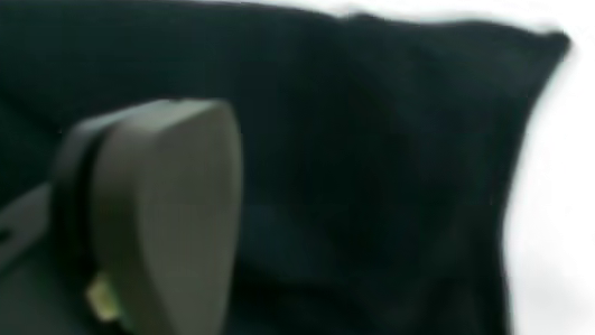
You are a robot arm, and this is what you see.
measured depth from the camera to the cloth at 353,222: 6.4 in.
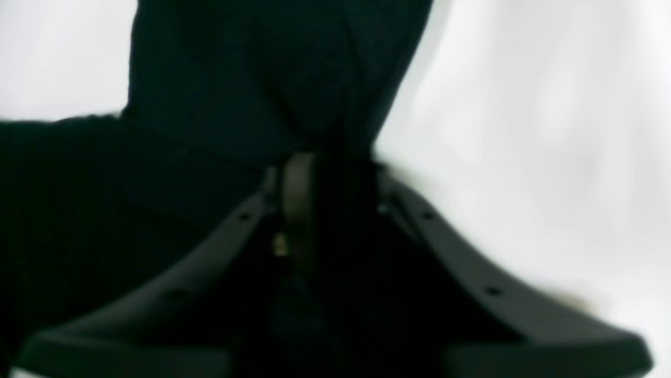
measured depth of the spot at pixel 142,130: 6.5 in.
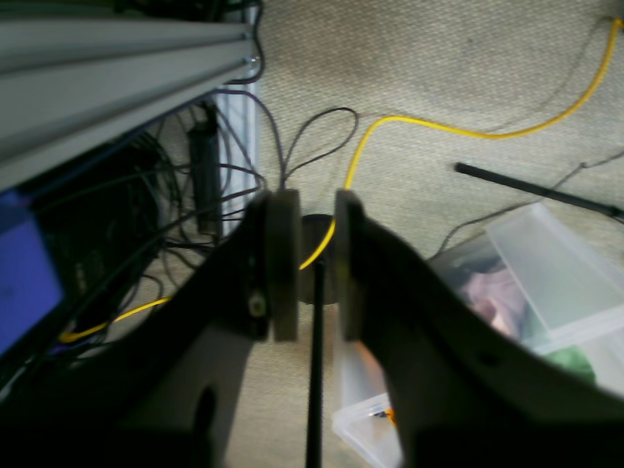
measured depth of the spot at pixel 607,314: 17.3 in.
